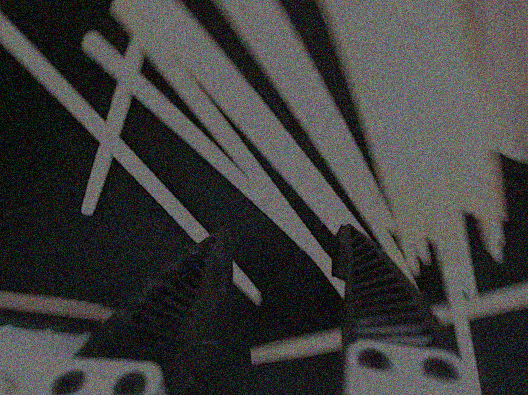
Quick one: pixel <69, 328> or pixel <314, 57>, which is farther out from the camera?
pixel <69, 328>
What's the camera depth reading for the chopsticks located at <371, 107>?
I'd estimate 145 mm.
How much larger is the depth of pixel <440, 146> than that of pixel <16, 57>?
Close to 25 mm.
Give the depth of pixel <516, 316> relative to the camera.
I'd estimate 195 mm.
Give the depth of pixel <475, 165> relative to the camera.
Around 158 mm.
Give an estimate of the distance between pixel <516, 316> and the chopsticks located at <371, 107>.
It's about 142 mm.
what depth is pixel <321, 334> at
178 mm.
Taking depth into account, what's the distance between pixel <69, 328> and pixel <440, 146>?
Around 175 mm, point to point.
